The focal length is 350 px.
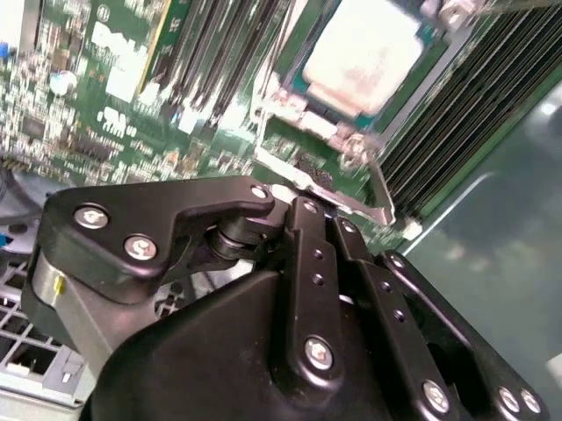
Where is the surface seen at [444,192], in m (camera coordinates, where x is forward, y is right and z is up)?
(0.200, 0.095, 0.009)

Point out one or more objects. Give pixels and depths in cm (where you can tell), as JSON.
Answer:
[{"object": "bent shiny metal clip", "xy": [359, 207]}, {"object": "cpu", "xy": [362, 54], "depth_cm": 15.5}]

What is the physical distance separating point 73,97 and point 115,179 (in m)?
0.049

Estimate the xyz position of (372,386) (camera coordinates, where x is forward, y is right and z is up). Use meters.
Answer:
(0.070, 0.019, -0.036)

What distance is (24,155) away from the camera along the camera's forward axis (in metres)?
0.194

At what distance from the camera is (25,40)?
15.6 centimetres

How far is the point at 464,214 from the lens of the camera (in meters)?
0.190

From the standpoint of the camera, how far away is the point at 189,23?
5.99 inches

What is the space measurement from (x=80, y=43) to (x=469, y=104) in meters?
0.190

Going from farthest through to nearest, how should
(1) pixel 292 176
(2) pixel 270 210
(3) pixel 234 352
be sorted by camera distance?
1. (1) pixel 292 176
2. (2) pixel 270 210
3. (3) pixel 234 352

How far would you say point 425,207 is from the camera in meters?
0.205

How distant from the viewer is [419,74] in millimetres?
165

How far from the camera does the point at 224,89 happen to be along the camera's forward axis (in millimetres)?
170

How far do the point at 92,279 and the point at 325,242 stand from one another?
0.060m

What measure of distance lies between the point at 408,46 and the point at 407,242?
11.7cm

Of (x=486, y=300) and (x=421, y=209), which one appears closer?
(x=486, y=300)

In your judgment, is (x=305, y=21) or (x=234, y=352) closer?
(x=234, y=352)

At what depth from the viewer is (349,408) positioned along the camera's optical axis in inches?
2.48
